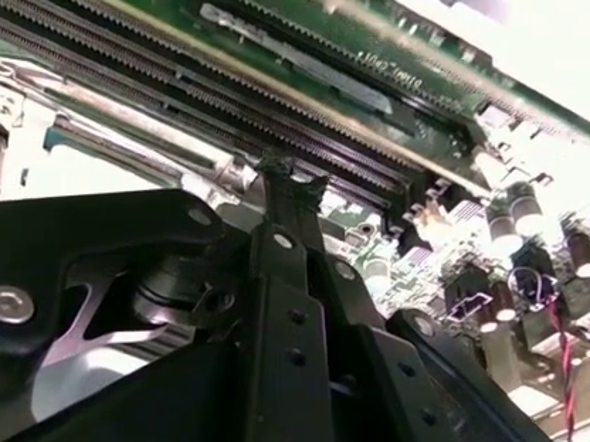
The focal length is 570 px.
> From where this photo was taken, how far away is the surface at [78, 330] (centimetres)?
It's roughly 9.7 cm from the lens.
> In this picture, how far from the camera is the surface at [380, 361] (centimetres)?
The surface at [380, 361] sits about 9.2 cm away.
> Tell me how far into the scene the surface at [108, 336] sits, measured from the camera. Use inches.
I'd say 4.2 in.
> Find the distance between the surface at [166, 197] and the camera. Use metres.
Around 0.113 m.
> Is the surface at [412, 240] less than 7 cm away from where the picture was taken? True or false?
False.
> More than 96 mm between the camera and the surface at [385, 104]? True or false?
True.
